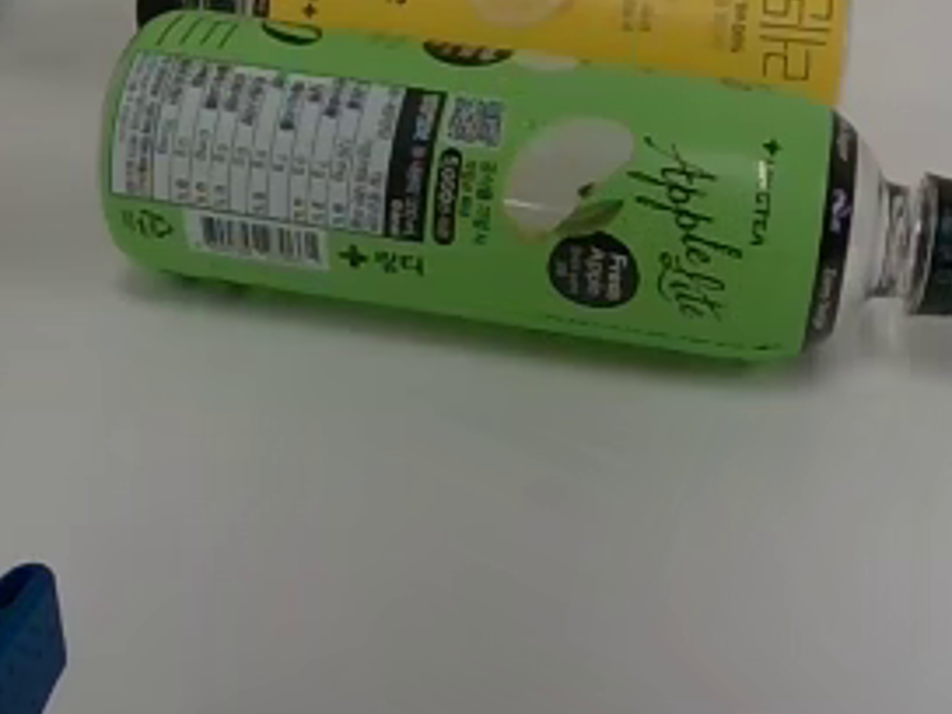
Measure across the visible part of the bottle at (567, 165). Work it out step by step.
Real size ≈ 5.9 cm
Edges: (543, 330), (582, 67)
Size in pixels = √((582 − 543)² + (330 − 67)²) = 266 px
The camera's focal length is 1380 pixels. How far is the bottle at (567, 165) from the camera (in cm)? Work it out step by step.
Distance from the camera = focal length × real size / size in pixels = 1380 × 5.9 / 266 = 30.6 cm
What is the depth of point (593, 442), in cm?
29.3
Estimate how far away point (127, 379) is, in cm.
30.1
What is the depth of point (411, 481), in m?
0.278
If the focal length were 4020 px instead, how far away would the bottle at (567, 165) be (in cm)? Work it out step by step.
Distance from the camera = focal length × real size / size in pixels = 4020 × 5.9 / 266 = 89.2 cm
